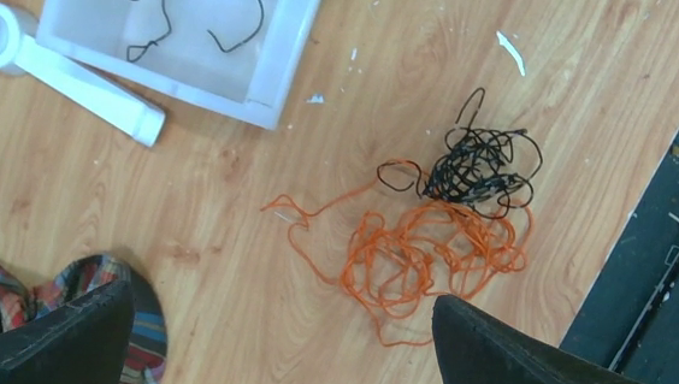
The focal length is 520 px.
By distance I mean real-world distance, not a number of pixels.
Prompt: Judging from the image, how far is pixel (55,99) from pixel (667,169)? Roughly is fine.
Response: 48 centimetres

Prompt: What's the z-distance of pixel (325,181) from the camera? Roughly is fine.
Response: 40 centimetres

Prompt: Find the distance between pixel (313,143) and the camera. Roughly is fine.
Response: 40 centimetres

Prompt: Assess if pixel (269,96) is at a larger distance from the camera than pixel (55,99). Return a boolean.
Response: false

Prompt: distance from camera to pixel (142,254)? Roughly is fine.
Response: 43 centimetres

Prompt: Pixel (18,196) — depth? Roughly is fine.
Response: 47 centimetres

